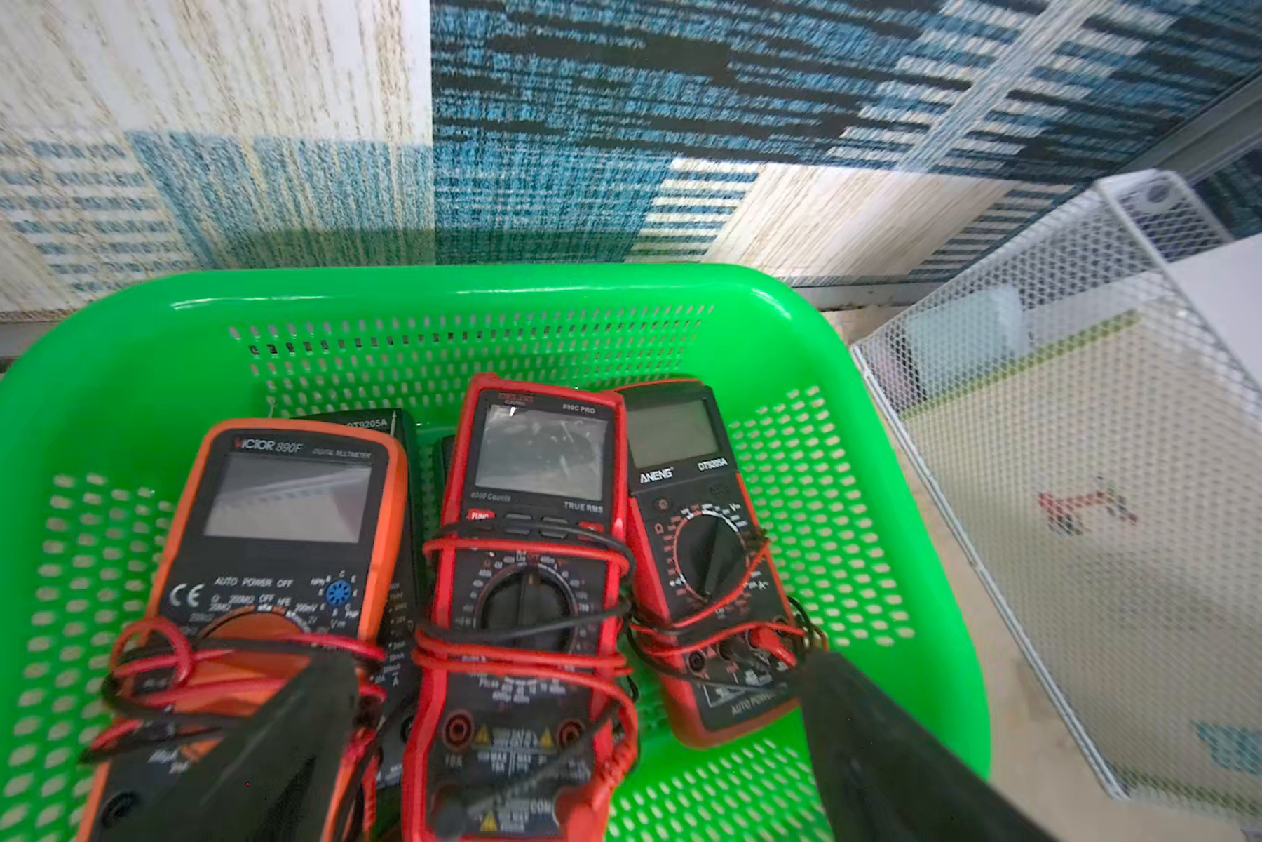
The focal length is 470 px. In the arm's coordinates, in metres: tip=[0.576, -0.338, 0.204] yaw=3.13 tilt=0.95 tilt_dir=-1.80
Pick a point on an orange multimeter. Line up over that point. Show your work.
Orange multimeter: at (292, 510)
Going straight down, the gripper lands at: (525, 667)
Offset right in the picture ≈ -0.086 m
Offset up in the picture ≈ 0.049 m
Picture right, in the arm's axes = (cos(yaw), sin(yaw)) = (cos(3.13), sin(3.13)) = (-1.000, 0.012)
Picture up, in the arm's axes = (-sin(yaw), cos(yaw)) = (-0.012, -1.000)
Move = offset right * picture right + offset up * picture up = -0.086 * (-1.000, 0.012) + 0.049 * (-0.012, -1.000) = (0.085, -0.050) m
Goal = tip + move = (0.576, -0.338) + (0.085, -0.050) = (0.661, -0.388) m
Length of the move = sqrt(0.085^2 + (-0.050)^2) = 0.099 m
Lined up already (within 0.02 m)? 0.099 >= 0.02, so no
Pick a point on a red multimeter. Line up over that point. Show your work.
Red multimeter: at (521, 758)
Going straight down, the gripper lands at: (525, 667)
Offset right in the picture ≈ 0.002 m
Offset up in the picture ≈ -0.025 m
Picture right, in the arm's axes = (cos(yaw), sin(yaw)) = (cos(3.13), sin(3.13)) = (-1.000, 0.012)
Picture up, in the arm's axes = (-sin(yaw), cos(yaw)) = (-0.012, -1.000)
Move = offset right * picture right + offset up * picture up = 0.002 * (-1.000, 0.012) + (-0.025) * (-0.012, -1.000) = (-0.002, 0.025) m
Goal = tip + move = (0.576, -0.338) + (-0.002, 0.025) = (0.574, -0.313) m
Length of the move = sqrt((-0.002)^2 + 0.025^2) = 0.025 m
Lined up already (within 0.02 m)? 0.025 >= 0.02, so no
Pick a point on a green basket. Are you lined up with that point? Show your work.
Green basket: at (189, 352)
Going straight down, the gripper lands at: (525, 667)
Offset right in the picture ≈ -0.138 m
Offset up in the picture ≈ 0.108 m
Picture right, in the arm's axes = (cos(yaw), sin(yaw)) = (cos(3.13), sin(3.13)) = (-1.000, 0.012)
Picture up, in the arm's axes = (-sin(yaw), cos(yaw)) = (-0.012, -1.000)
Move = offset right * picture right + offset up * picture up = -0.138 * (-1.000, 0.012) + 0.108 * (-0.012, -1.000) = (0.137, -0.110) m
Goal = tip + move = (0.576, -0.338) + (0.137, -0.110) = (0.713, -0.448) m
Length of the move = sqrt(0.137^2 + (-0.110)^2) = 0.176 m
Lined up (within 0.02 m)? 0.176 >= 0.02, so no
